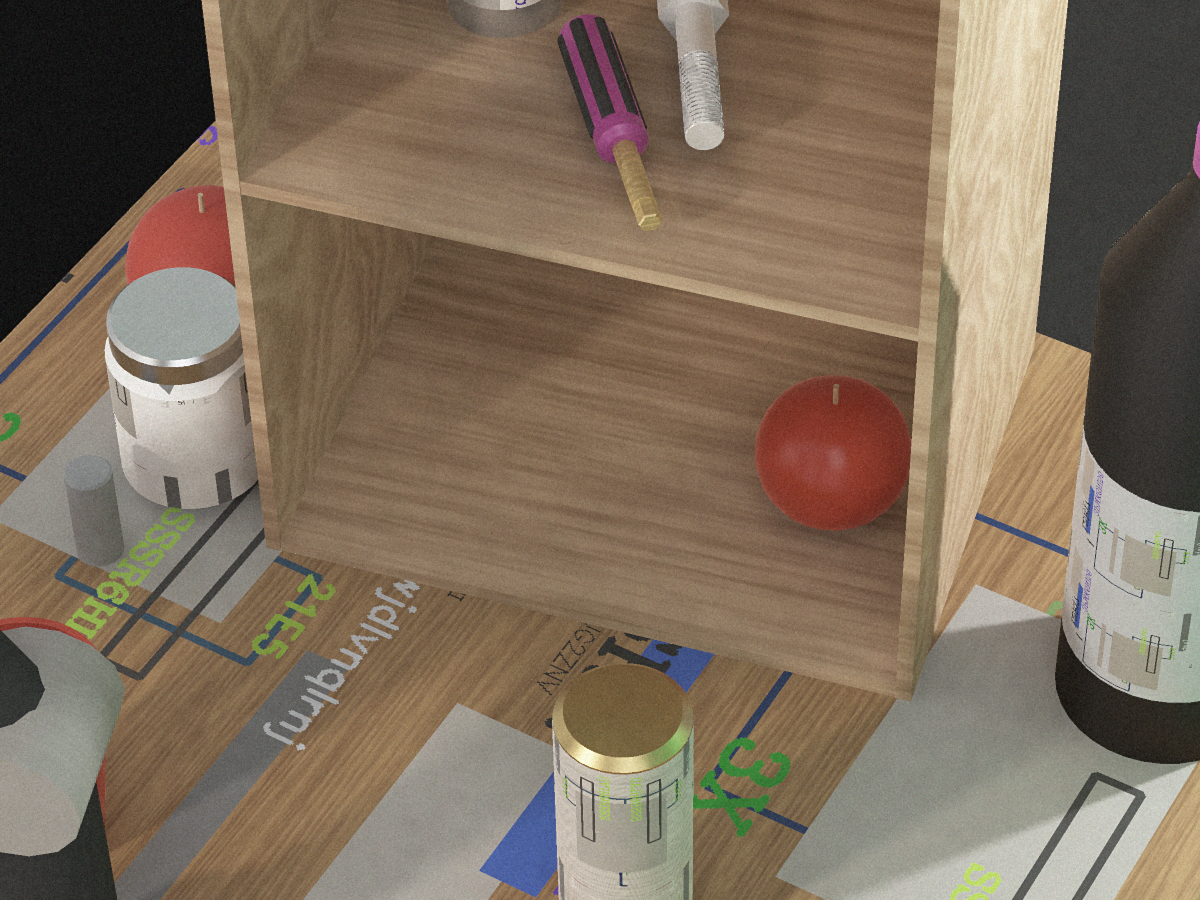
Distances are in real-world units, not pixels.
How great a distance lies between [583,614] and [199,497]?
0.18 meters

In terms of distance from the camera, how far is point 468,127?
152.7 centimetres

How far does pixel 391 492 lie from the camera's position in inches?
66.17

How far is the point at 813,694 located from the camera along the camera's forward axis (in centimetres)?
160.8

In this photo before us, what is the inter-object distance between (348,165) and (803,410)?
23.9cm

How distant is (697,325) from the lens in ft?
5.74

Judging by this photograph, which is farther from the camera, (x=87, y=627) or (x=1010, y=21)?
(x=87, y=627)

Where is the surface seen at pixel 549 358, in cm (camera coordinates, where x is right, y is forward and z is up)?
(-2.3, 173.6, 4.2)

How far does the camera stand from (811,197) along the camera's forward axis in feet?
4.91

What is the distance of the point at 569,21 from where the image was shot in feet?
5.05

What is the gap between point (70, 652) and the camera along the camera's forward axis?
4.477 feet

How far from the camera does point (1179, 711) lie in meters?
1.55

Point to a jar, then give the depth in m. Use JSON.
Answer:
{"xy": [180, 388], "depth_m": 1.627}

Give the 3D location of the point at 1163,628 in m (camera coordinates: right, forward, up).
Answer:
(0.224, 1.518, -0.071)

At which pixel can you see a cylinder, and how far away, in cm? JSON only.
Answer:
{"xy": [94, 510], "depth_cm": 163.5}

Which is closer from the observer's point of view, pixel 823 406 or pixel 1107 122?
pixel 823 406

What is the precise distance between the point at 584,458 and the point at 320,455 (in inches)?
4.60

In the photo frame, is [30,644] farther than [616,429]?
No

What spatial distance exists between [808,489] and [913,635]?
0.09 meters
